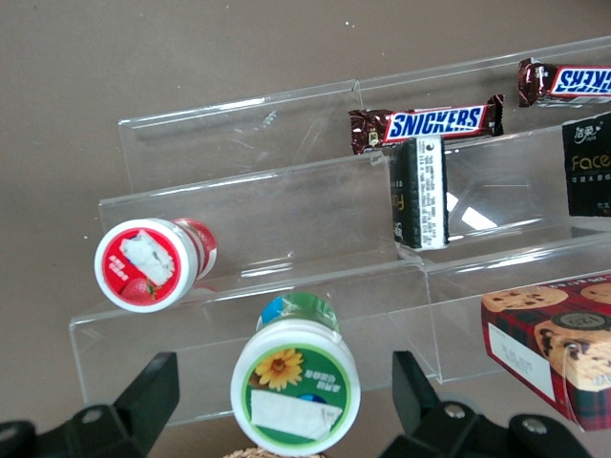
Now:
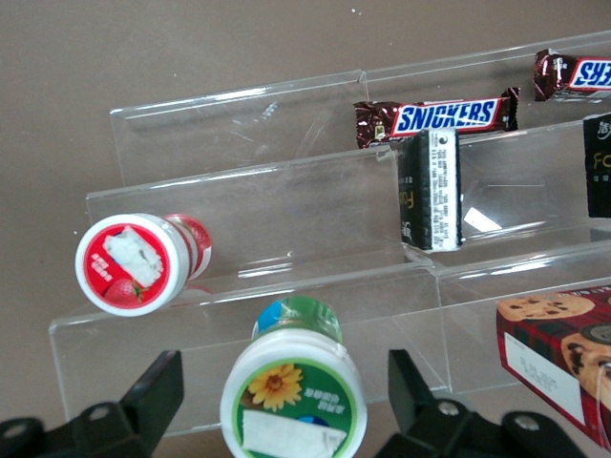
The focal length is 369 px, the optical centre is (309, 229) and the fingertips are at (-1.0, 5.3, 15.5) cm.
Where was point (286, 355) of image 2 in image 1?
[288, 341]
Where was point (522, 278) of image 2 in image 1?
[506, 272]
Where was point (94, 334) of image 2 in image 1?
[111, 330]
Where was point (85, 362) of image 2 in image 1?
[103, 355]
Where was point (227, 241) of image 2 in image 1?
[231, 243]
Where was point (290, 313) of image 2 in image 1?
[291, 307]
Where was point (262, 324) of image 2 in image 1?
[265, 318]
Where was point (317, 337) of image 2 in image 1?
[315, 326]
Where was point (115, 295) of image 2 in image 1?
[131, 293]
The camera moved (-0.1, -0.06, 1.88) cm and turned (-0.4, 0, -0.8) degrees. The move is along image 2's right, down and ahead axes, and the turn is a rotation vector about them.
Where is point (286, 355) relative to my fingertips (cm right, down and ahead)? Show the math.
Same point in image 1: (288, 341)
Lens distortion: small
Corrected for the turn = (288, 341) rotated by (0.4, 0, 0.8) degrees = (287, 338)
Shift in y = 338 - 355 = -17 px
Pixels from centre = 338 - 229 = 109 px
Depth = (focal length * move down - pixels from centre * move ahead) / shift = (369 * (-0.06) - 109 * 1.88) / (-17) = (-22.14 - 204.92) / (-17) = -227.06 / (-17) = 13.4 cm
Right of the camera = (x - centre x) * depth / focal length = (286 - 309) * 13.4 / 369 = -0.8 cm
Down from the camera = (y - centre y) * depth / focal length = (355 - 229) * 13.4 / 369 = 4.6 cm
Offset = (right, down, depth) - fingertips = (-0.8, 4.6, 13.4) - (-1.0, 5.3, 15.5) = (0.2, -0.7, -2.1) cm
Would closing now pinch that exact spot? yes
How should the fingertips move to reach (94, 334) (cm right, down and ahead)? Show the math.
Same point in image 1: (111, 330)
Lens distortion: small
Corrected for the turn = (111, 330) rotated by (0.4, 0, 0.8) degrees = (110, 324)
Shift in x = 110 - 94 = 16 px
Pixels from centre = 110 - 309 = -199 px
Depth = (focal length * move right - pixels from centre * move ahead) / shift = (369 * (-0.1) - (-199) * 1.88) / 16 = (-36.9 - (-374.12)) / 16 = 337.22 / 16 = 21.1 cm
Right of the camera = (x - centre x) * depth / focal length = (94 - 309) * 21.1 / 369 = -12.3 cm
Down from the camera = (y - centre y) * depth / focal length = (334 - 229) * 21.1 / 369 = 6.0 cm
Offset = (right, down, depth) - fingertips = (-12.3, 6.0, 21.1) - (-1.0, 5.3, 15.5) = (-11.3, 0.7, 5.6) cm
Would closing now pinch that exact spot? no
